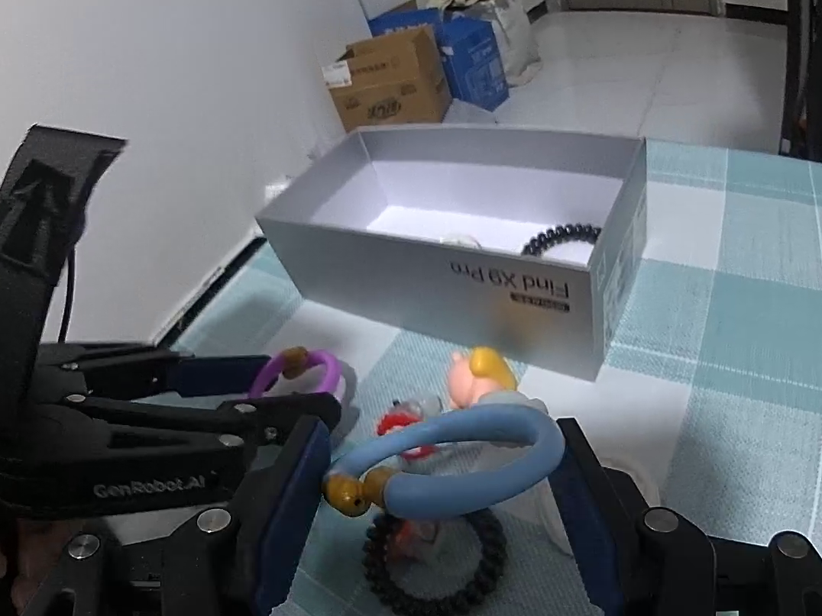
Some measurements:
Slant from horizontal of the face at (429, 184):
86°
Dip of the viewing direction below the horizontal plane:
42°
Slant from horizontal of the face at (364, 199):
87°
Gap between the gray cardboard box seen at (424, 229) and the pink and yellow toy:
0.011 meters
